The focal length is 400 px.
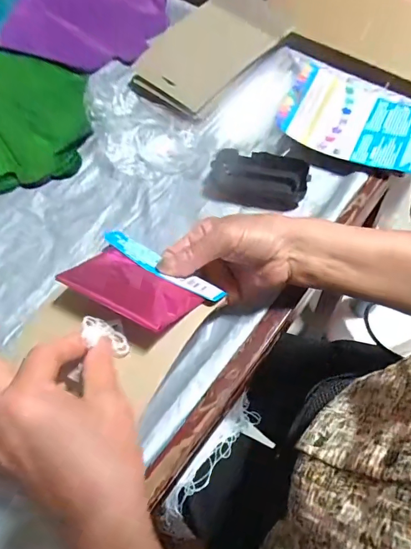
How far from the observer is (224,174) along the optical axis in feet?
1.632

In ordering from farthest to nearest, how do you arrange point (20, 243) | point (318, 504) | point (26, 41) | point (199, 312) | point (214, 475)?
point (26, 41) → point (214, 475) → point (20, 243) → point (199, 312) → point (318, 504)

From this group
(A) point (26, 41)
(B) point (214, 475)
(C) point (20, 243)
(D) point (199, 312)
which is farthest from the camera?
(A) point (26, 41)

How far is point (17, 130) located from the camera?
56.7 centimetres

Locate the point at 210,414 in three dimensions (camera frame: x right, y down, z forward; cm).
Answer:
(0.5, 12.8, 34.8)

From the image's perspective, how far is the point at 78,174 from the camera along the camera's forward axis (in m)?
0.525

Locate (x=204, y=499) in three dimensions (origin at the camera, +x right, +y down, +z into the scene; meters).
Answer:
(-0.002, 0.318, 0.525)

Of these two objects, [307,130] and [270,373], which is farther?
[270,373]

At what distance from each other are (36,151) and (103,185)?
10.2cm

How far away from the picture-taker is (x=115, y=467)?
0.202 m

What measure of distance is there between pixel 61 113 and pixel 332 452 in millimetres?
529

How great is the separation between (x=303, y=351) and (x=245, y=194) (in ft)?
0.831

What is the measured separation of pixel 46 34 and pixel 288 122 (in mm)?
407

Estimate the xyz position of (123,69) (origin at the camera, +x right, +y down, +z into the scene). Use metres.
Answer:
(-0.107, -0.272, 0.615)

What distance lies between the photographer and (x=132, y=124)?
52.3cm

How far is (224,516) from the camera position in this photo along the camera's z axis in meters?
0.516

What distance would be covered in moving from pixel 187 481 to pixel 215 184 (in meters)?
0.376

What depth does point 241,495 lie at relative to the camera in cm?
53.6

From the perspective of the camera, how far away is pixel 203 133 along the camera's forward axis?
0.527 m

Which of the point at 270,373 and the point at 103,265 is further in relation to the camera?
the point at 270,373

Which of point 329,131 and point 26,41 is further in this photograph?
point 26,41

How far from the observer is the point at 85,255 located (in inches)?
18.24

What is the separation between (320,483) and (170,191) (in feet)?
1.193
